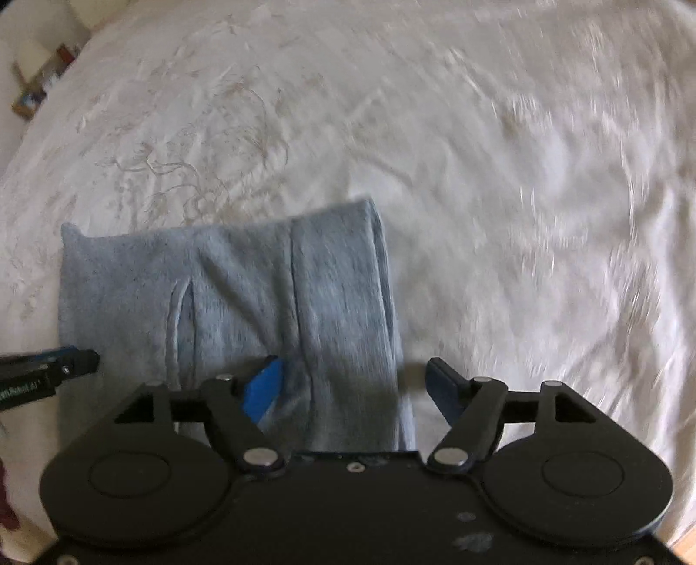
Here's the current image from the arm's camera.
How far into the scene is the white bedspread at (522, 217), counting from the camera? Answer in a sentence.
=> The camera is separated from the white bedspread at (522, 217) by 17.6 centimetres.
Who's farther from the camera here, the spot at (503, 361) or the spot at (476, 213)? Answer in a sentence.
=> As for the spot at (503, 361) and the spot at (476, 213), the farther away is the spot at (476, 213).
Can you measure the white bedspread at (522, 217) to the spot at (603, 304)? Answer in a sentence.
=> From the white bedspread at (522, 217) to the spot at (603, 304) it is 7.2 centimetres.
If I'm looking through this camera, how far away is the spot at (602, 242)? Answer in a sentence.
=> From the look of it, the spot at (602, 242) is 16.0 centimetres from the camera.
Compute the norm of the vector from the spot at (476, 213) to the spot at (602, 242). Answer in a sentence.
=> The Euclidean distance from the spot at (476, 213) to the spot at (602, 242) measures 8.6 centimetres.
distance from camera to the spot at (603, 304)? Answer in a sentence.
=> The spot at (603, 304) has a depth from the camera of 15.0 centimetres.
